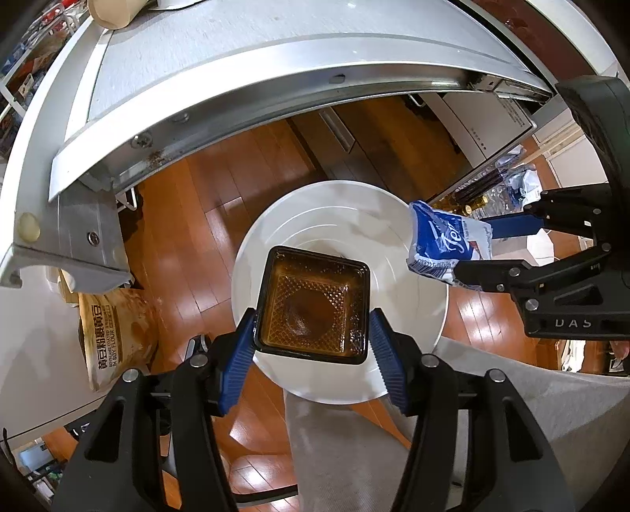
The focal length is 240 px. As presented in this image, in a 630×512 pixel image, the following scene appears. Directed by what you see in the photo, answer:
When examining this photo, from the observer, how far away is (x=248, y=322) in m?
0.102

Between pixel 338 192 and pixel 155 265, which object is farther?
pixel 155 265

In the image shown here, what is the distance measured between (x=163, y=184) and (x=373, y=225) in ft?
2.646

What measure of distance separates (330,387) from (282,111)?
0.963 feet

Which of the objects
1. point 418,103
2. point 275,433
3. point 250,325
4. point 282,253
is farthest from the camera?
point 275,433

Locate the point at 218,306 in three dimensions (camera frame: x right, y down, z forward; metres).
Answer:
(-0.301, 0.157, 0.725)

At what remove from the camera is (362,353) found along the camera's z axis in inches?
4.26

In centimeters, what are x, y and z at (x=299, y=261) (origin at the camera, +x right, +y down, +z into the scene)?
(-0.7, 0.2, 12.8)

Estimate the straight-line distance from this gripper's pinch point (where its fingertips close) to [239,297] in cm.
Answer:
15.6

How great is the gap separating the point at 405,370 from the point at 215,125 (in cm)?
10.5

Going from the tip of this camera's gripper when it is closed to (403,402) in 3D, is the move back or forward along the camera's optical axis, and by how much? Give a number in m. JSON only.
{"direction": "back", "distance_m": 0.067}

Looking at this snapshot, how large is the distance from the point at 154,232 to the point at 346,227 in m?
0.705

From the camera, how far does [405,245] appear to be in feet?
1.133

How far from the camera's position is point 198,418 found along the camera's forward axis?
0.049 m

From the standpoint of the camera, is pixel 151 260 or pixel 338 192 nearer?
pixel 338 192

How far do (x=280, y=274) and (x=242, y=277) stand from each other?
158 millimetres

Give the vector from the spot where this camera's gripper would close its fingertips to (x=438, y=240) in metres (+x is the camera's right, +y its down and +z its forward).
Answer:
(0.080, -0.046, 0.009)

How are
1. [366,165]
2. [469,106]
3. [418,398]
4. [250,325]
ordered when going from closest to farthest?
[418,398]
[250,325]
[469,106]
[366,165]

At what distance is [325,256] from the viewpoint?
5.08 inches

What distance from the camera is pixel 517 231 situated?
0.432ft

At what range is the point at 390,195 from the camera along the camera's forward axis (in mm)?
301

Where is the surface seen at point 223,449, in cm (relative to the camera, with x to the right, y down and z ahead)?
(-33.2, 71.4, 64.0)

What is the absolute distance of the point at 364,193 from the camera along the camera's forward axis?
0.309 m

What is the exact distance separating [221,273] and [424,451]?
30.49 inches

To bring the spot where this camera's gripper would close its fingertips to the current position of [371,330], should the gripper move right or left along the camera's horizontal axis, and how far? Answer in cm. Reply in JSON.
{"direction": "right", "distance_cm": 2.9}

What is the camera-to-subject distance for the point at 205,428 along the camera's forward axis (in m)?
0.046

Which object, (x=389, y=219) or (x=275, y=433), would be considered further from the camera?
(x=275, y=433)
